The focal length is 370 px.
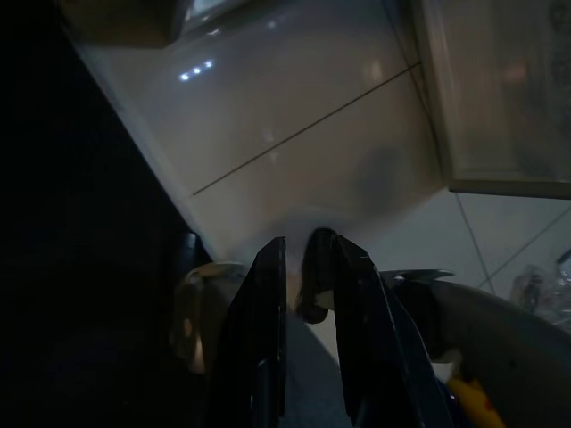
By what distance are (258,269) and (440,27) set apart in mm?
753

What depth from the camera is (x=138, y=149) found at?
2.030 feet

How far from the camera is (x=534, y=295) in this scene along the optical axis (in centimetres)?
100.9

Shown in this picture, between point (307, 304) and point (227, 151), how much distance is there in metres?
0.348

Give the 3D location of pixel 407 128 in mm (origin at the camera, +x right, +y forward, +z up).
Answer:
(263, 809, 187)

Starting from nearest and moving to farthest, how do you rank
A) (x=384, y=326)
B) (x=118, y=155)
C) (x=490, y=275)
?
(x=384, y=326) → (x=118, y=155) → (x=490, y=275)

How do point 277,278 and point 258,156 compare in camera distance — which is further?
point 258,156

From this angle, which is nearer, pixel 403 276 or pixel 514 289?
pixel 403 276

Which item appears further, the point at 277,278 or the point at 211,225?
the point at 211,225

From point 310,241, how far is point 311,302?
128 mm

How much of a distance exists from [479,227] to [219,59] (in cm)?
72.8

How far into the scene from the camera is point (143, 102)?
61.3 cm

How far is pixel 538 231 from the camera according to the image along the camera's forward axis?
3.224 ft

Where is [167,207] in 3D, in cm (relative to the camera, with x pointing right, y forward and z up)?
(-21.5, 64.4, 1.0)

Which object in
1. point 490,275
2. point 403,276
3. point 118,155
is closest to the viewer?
point 403,276

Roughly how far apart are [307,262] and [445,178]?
0.377 metres

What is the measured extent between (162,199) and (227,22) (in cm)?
33.3

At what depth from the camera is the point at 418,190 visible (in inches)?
33.10

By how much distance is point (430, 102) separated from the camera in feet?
2.615

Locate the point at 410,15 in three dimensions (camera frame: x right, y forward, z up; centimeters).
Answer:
(25.6, 76.0, 41.5)

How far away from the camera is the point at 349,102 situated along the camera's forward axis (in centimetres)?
74.9

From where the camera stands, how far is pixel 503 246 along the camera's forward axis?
0.946 metres

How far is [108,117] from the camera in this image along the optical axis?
1.958 feet
